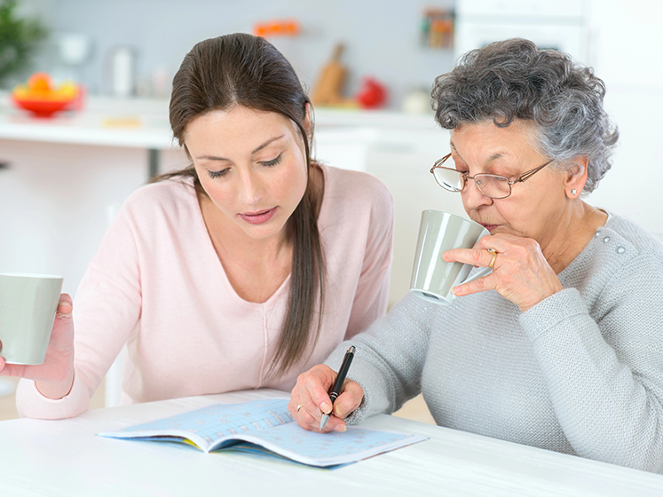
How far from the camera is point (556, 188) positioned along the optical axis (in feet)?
3.75

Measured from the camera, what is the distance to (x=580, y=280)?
1161 mm

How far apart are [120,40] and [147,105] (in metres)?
0.86

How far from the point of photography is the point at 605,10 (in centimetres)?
342

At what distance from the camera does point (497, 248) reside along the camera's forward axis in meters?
1.03

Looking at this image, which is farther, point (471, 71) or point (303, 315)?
point (303, 315)

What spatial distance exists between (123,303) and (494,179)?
2.09 ft

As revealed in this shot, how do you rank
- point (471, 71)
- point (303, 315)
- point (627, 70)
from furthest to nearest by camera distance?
point (627, 70), point (303, 315), point (471, 71)

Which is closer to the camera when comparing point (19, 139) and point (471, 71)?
point (471, 71)

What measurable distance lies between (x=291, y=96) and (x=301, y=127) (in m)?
0.06

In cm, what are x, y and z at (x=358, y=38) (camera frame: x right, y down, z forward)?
(17, -135, 514)

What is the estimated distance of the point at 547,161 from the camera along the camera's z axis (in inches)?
43.8

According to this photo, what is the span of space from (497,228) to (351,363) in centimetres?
29

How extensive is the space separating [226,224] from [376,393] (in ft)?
1.48

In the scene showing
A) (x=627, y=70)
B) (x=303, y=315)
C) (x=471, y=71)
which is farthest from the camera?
(x=627, y=70)

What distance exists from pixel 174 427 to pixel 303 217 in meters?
0.57

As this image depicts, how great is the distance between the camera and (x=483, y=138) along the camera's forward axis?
1.12m

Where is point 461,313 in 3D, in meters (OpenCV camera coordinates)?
(0.21, 0.10, 1.27)

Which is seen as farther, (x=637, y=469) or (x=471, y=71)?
(x=471, y=71)

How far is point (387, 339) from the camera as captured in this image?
4.32 feet

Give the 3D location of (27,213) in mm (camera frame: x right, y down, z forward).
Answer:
(-1386, -160, 3622)

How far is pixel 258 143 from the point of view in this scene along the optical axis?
1237mm

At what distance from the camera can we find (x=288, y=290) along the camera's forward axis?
1433 millimetres
